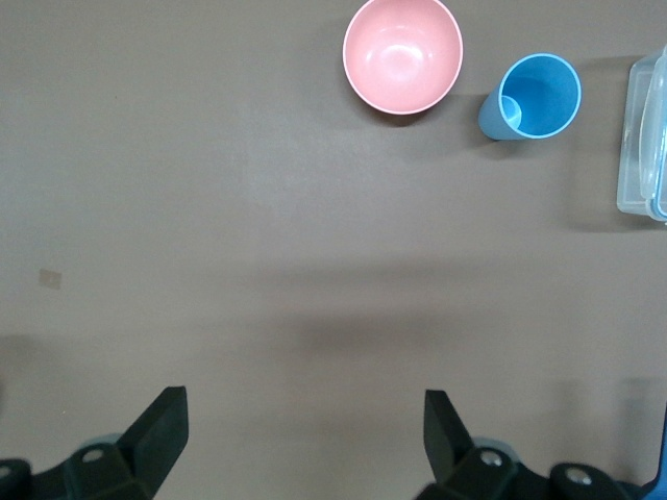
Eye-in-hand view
Query: Guess how far the table seen at (305,406) is from the lens. (Unit: millimetres) Leave out the unit.
Result: 564
Query: Estimate depth: pixel (364,299). (Unit: millimetres) Leave out the unit.
Result: 543
Query: Distance, pixel (520,29) to the table seen at (305,406) in millimetres? Leave out the unit.
Result: 568
Query: Checking: how far is pixel (586,36) from my camera right now in millimetres? Leave out the unit.
Result: 496
Query: Where along the depth axis is pixel (287,51), counting from the camera in millimetres? Leave out the unit.
Result: 506
Query: Work out how far pixel (85,200) is from the camera's viewpoint. (Unit: millimetres) Leave out the unit.
Result: 534
Query: Pixel (154,446) — depth in millimetres? Leave out the unit.
Result: 122
